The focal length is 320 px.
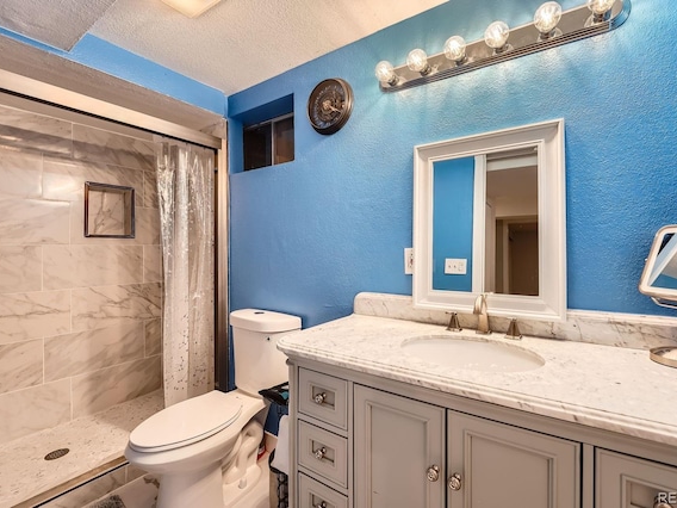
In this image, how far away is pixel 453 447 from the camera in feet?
2.48

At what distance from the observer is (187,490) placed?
1335 mm

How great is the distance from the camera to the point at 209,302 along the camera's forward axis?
2052mm

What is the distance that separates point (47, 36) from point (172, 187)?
2.57 feet

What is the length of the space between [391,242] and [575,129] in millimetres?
768

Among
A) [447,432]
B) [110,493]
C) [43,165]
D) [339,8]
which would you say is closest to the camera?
[447,432]

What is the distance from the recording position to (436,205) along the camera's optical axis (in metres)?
1.29

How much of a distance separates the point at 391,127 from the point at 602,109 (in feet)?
2.48

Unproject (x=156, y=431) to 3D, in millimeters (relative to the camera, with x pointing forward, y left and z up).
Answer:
(1330, 730, -716)

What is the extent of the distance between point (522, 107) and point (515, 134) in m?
0.10

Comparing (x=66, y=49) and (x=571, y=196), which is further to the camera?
(x=66, y=49)

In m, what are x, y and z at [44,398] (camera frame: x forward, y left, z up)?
(1.97, 1.72, -0.85)

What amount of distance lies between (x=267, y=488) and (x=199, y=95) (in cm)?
221

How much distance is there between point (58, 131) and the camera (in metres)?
2.03

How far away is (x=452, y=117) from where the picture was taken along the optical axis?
1.26m

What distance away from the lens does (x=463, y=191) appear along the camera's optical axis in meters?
1.24

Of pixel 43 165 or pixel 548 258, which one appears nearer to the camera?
pixel 548 258

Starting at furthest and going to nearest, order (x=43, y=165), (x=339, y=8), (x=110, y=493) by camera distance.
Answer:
(x=43, y=165) → (x=110, y=493) → (x=339, y=8)

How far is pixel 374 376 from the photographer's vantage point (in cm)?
88

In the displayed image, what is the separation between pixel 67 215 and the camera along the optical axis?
2065 millimetres

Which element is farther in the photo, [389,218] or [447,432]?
[389,218]

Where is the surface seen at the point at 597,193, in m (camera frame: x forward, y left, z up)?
(0.99, -0.84, 0.19)

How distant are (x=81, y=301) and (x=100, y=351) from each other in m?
0.36
